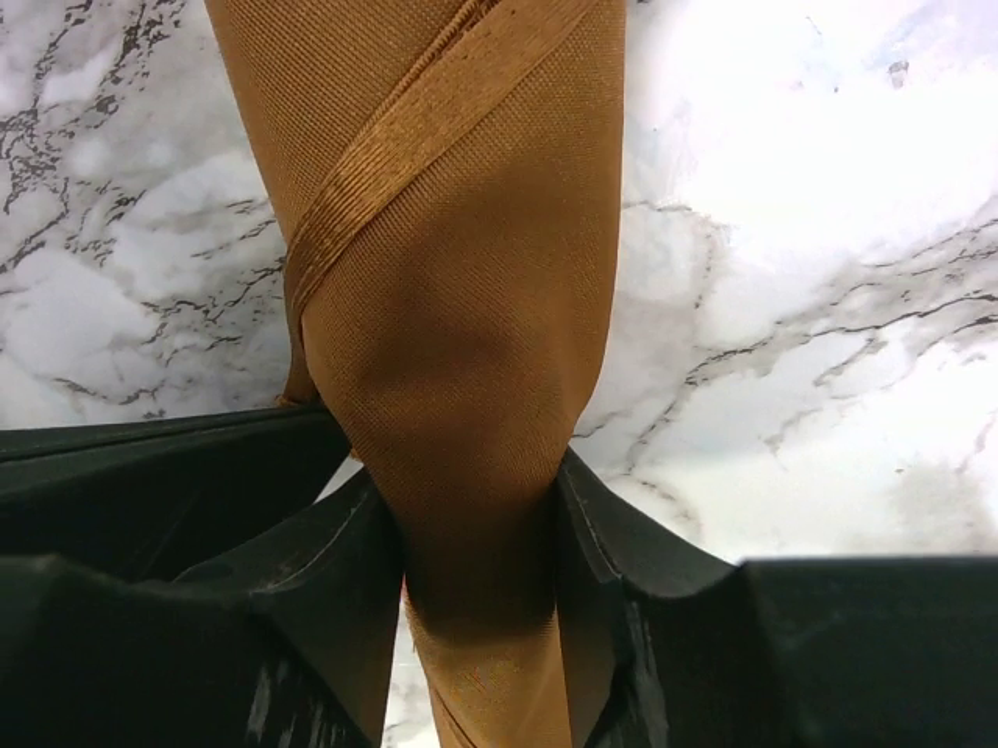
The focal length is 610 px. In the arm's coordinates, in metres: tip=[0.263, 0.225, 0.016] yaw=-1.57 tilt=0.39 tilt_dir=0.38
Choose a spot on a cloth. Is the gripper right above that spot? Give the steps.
Cloth: at (434, 139)
Spot straight below the gripper: (478, 458)
Gap right in the picture ≈ 0.000 m
Gap up in the picture ≈ 0.077 m
Picture right, in the arm's axes = (cos(yaw), sin(yaw)) = (cos(-1.57), sin(-1.57)) = (0.001, -1.000)
Picture up, in the arm's axes = (-sin(yaw), cos(yaw)) = (1.000, 0.001)
Move = gap right × picture right + gap up × picture up = 0.000 × (0.001, -1.000) + 0.077 × (1.000, 0.001) = (0.077, 0.000) m
New position = tip + move = (0.263, 0.225) + (0.077, 0.000) = (0.340, 0.225) m
Length of the move = √(0.077² + 0.000²) = 0.077 m
Lined up (within 0.02 m)? 0.077 ≥ 0.02, so no
